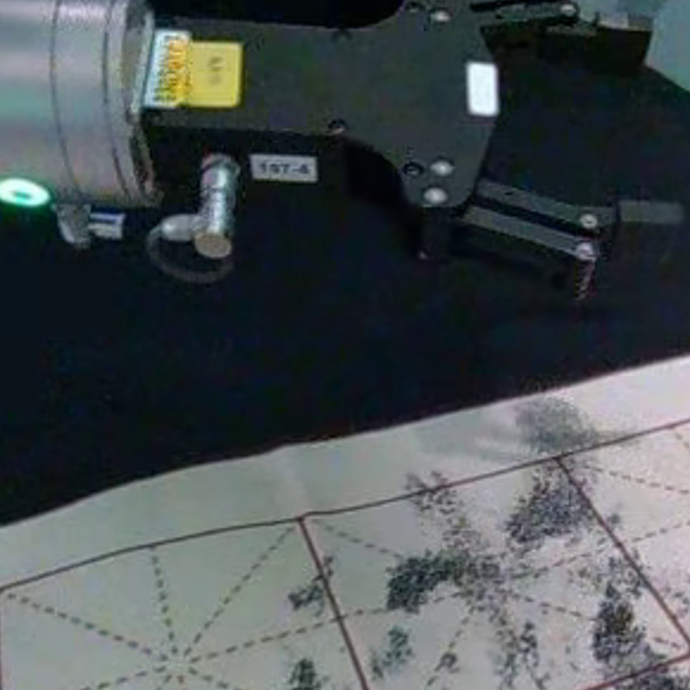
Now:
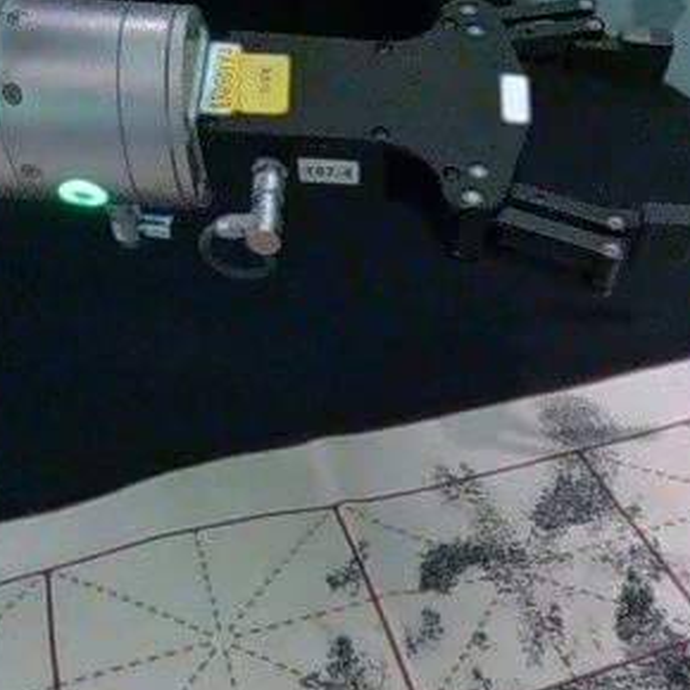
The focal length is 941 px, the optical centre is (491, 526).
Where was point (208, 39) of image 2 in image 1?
[153, 26]
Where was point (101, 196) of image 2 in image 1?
[40, 195]
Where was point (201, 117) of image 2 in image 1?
[144, 111]
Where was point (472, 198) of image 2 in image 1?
[435, 197]
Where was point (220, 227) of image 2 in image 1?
[167, 229]
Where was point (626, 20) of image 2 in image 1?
[610, 5]
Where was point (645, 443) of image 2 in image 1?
[627, 448]
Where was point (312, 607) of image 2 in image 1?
[274, 628]
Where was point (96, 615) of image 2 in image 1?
[44, 638]
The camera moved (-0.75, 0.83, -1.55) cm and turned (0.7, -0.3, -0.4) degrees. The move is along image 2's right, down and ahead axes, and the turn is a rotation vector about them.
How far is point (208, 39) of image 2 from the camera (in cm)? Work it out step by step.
Same point in image 1: (153, 26)
Lens distortion: small
Without the rotation = (153, 26) rotated by (-0.7, 0.3, 0.4) degrees = (164, 39)
Disparity in x = 164 - 208 = -44 px
Pixels from centre = 164 - 491 = -327 px
Depth = (focal length × move right - pixels from centre × move ahead) / disparity = (941 × (-0.75) - (-327) × (-1.55)) / (-44) = (-705.75 - 506.85) / (-44) = -1212.6 / (-44) = 27.6 cm
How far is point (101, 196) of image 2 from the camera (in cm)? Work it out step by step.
Same point in image 1: (40, 195)
Lens distortion: small
Without the rotation = (40, 195) rotated by (-0.7, 0.3, 0.4) degrees = (50, 206)
Disparity in x = 50 - 101 = -51 px
Pixels from centre = 50 - 491 = -441 px
Depth = (focal length × move right - pixels from centre × move ahead) / disparity = (941 × (-0.75) - (-441) × (-1.55)) / (-51) = (-705.75 - 683.55) / (-51) = -1389.3 / (-51) = 27.2 cm
